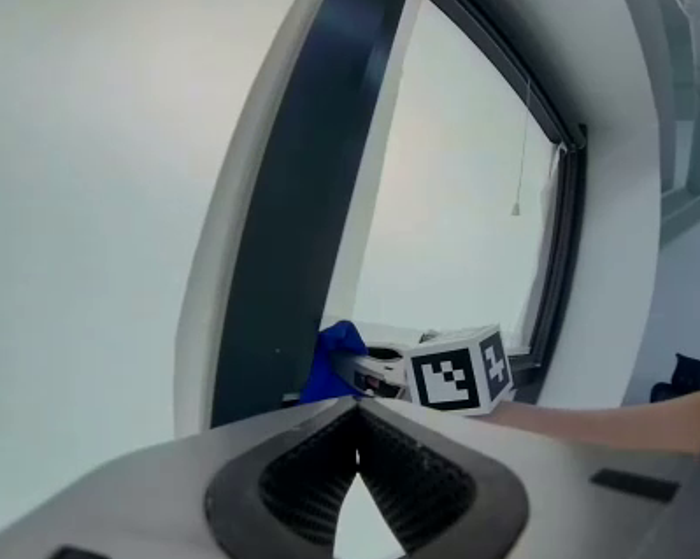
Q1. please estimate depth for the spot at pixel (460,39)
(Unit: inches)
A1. 17.6 inches

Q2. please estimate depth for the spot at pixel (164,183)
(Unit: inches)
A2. 9.8 inches

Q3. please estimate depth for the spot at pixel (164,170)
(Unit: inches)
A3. 9.7 inches

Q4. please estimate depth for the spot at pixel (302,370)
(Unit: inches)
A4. 12.2 inches

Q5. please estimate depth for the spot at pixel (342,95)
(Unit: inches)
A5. 9.8 inches

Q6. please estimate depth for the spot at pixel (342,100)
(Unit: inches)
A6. 9.9 inches

